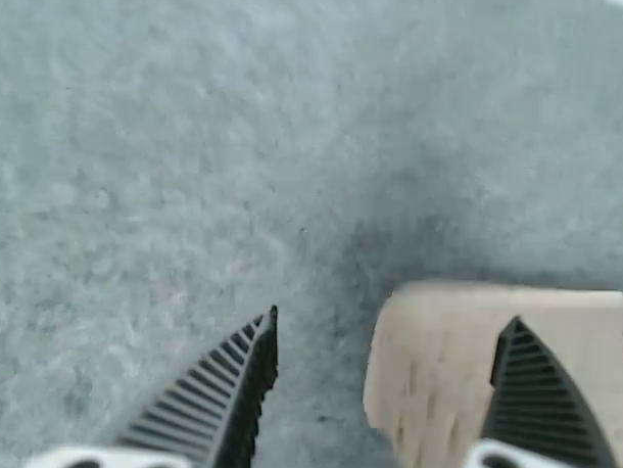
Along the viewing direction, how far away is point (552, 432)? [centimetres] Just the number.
8.3

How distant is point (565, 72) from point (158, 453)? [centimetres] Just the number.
23.5

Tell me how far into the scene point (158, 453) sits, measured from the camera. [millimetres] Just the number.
79

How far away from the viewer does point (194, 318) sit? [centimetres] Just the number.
21.9

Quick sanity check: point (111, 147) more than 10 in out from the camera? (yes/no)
No

